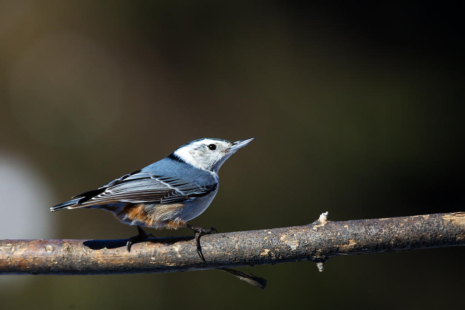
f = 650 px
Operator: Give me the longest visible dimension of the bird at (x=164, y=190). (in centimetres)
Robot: 13.8 cm or so.
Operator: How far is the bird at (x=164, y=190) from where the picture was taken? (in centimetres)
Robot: The depth is 41.3 cm.
